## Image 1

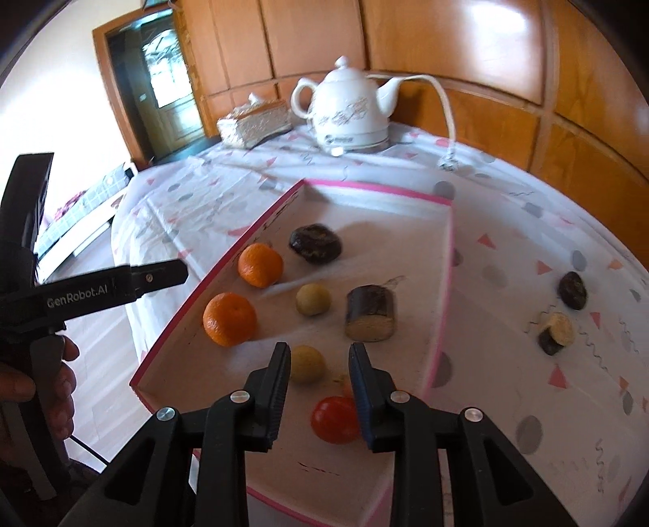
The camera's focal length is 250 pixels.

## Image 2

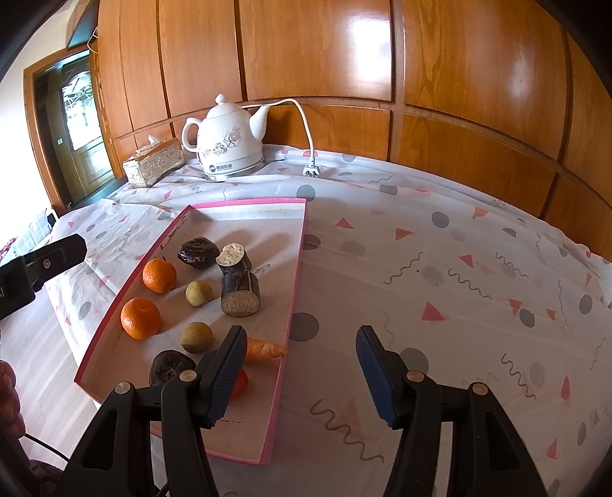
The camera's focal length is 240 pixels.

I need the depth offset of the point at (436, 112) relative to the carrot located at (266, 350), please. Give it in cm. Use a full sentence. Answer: The point at (436, 112) sits deeper in the scene than the carrot located at (266, 350), by 17.6 cm.
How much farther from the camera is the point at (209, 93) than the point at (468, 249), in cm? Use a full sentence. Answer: The camera's distance to the point at (209, 93) is greater than its distance to the point at (468, 249) by 24.0 cm.
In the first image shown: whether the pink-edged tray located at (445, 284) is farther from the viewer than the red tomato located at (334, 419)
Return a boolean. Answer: true
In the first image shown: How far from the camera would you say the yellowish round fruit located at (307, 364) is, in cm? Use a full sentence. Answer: The depth of the yellowish round fruit located at (307, 364) is 15.1 cm.
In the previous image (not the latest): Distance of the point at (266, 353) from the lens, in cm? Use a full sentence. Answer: The point at (266, 353) appears at a camera distance of 18.1 cm.
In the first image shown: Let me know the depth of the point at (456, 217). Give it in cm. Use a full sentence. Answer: Seen from the camera, the point at (456, 217) lies at a depth of 26.5 cm.
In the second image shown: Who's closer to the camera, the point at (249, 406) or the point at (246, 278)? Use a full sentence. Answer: Between the point at (249, 406) and the point at (246, 278), the one closer to the camera is the point at (249, 406).
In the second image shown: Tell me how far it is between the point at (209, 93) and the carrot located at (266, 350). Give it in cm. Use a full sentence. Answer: The segment joining the point at (209, 93) and the carrot located at (266, 350) has a length of 72.5 cm.
